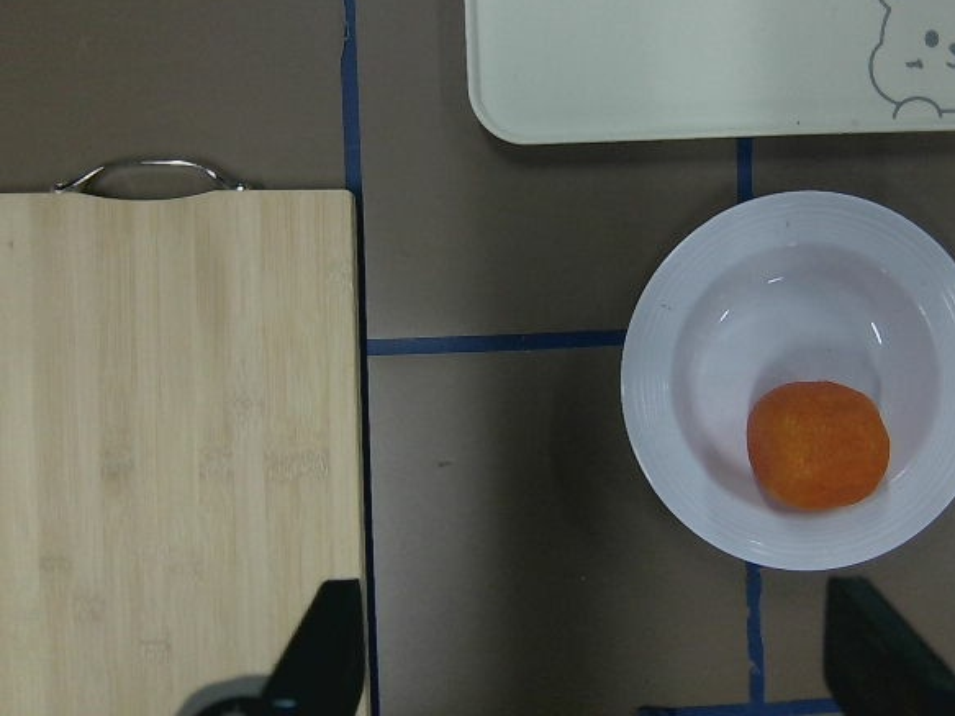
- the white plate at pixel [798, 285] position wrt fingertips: right 154 millimeters / up 49 millimeters / forward 313 millimeters
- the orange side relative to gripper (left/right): right
